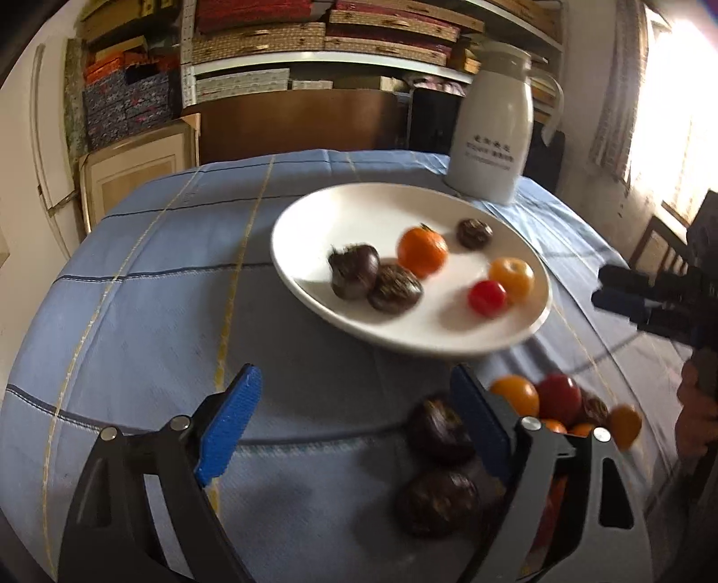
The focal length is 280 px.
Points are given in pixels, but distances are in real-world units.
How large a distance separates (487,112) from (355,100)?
2.657ft

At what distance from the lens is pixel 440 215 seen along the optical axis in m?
0.321

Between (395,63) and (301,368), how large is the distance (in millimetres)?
1242

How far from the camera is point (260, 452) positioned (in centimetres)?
12.9

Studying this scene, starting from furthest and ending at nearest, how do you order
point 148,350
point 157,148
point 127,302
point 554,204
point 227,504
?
point 157,148 → point 554,204 → point 127,302 → point 148,350 → point 227,504

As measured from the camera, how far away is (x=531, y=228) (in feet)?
1.202

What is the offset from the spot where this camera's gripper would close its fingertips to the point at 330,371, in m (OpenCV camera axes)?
(-0.016, 0.014, 0.043)

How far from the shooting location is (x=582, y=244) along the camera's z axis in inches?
13.70

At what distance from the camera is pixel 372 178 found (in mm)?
448

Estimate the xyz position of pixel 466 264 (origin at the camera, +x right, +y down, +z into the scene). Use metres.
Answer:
(0.112, -0.031, 0.261)

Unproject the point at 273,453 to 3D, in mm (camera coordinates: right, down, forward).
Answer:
(-45, 87, 130)

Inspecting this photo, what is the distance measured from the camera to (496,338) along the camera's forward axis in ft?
0.588

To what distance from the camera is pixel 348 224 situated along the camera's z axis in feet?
0.956

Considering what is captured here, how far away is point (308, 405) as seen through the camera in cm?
15.5

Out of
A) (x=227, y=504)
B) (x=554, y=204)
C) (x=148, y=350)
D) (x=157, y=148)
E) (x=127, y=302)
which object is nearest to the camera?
(x=227, y=504)

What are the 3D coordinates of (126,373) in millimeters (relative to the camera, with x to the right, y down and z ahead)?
(-172, 59, 148)

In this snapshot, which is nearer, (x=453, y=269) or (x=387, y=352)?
(x=387, y=352)

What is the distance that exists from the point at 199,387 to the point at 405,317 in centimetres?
15.4

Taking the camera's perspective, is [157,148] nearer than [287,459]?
No

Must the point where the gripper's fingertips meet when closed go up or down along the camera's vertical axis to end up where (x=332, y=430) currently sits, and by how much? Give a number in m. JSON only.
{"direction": "down", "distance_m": 0.042}

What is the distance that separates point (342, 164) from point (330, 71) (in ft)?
2.715

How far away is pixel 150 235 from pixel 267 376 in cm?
27.4

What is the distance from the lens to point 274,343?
7.34 inches

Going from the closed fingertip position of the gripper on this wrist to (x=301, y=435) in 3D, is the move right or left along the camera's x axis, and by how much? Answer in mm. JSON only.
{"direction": "left", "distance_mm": 30}

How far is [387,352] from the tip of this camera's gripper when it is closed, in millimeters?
61

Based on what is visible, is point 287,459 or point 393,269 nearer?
point 287,459

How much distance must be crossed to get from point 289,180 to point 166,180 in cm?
28.3
